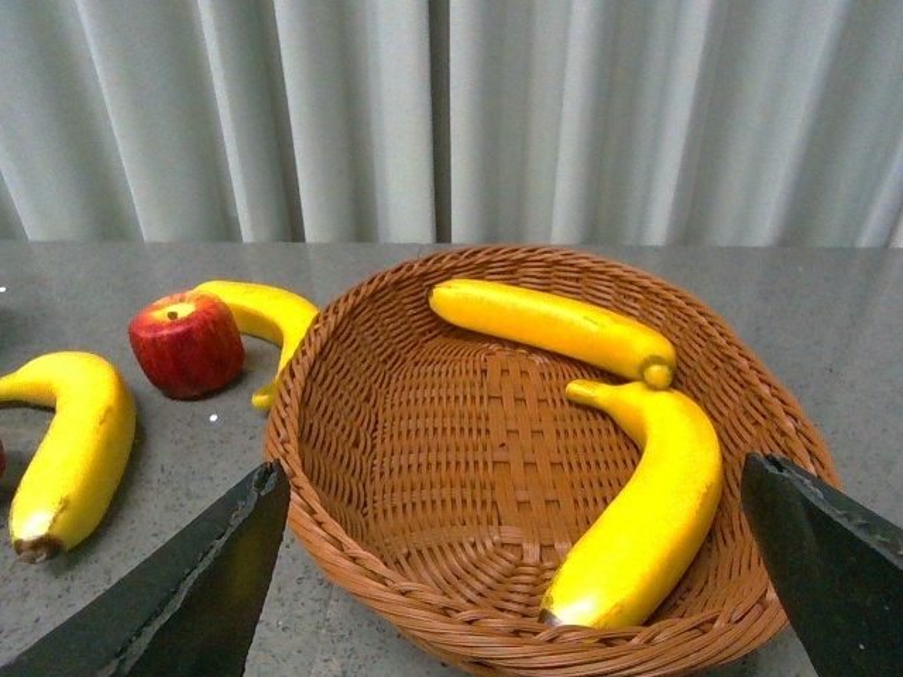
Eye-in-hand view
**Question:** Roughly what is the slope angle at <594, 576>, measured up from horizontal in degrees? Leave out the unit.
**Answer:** 5

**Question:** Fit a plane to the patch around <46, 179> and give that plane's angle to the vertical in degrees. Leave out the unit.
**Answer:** 2

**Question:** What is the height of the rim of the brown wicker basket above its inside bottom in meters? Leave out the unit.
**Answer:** 0.057

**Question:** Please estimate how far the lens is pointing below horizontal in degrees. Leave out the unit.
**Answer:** 30

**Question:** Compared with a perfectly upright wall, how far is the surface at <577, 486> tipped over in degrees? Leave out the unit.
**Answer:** 88

